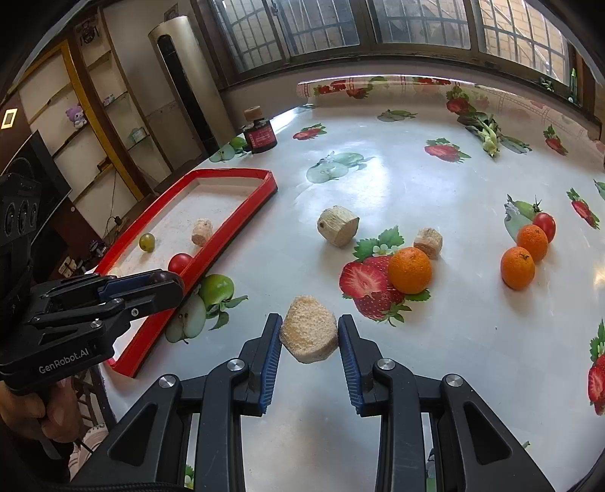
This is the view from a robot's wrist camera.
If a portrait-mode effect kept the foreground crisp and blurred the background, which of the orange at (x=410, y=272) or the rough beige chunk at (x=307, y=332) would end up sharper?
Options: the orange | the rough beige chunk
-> the rough beige chunk
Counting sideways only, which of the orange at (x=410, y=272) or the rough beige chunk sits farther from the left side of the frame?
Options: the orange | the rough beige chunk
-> the orange
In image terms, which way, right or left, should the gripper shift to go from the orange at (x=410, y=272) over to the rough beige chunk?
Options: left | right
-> left
